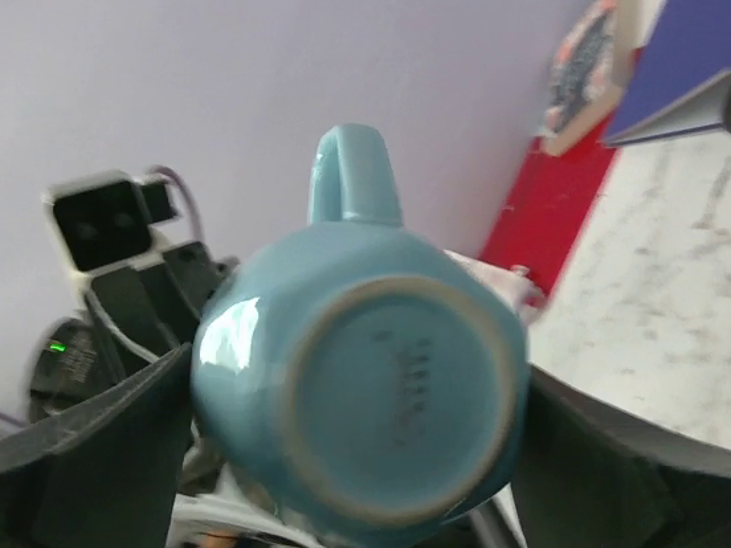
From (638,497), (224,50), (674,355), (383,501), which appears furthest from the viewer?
(224,50)

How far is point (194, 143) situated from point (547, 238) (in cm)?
50.1

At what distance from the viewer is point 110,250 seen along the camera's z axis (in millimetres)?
261

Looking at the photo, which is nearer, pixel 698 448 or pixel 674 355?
pixel 698 448

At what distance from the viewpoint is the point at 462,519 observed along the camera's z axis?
544mm

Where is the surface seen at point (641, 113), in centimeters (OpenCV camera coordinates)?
(25.4, -14.8, 48.4)

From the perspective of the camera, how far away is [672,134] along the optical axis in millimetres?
470

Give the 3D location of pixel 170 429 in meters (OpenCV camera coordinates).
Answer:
(-0.047, 0.037, 0.121)

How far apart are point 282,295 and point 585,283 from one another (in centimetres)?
48.9

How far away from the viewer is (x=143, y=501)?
105mm

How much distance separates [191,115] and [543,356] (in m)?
0.568

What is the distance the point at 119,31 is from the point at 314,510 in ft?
2.588

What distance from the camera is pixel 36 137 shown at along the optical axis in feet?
2.354

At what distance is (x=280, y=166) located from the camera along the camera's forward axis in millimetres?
759

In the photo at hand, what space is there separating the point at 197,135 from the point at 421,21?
1.174 ft

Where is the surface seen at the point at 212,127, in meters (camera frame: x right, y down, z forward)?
(-0.220, -0.210, 0.740)

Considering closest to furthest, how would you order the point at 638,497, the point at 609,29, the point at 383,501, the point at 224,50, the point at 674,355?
1. the point at 638,497
2. the point at 383,501
3. the point at 674,355
4. the point at 609,29
5. the point at 224,50

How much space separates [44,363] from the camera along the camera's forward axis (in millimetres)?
287

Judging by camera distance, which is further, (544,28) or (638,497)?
(544,28)

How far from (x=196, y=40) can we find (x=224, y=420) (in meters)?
0.741

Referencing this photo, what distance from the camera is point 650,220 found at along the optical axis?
463 millimetres

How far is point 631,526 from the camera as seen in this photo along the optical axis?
2.97 inches

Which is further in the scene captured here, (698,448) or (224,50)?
(224,50)
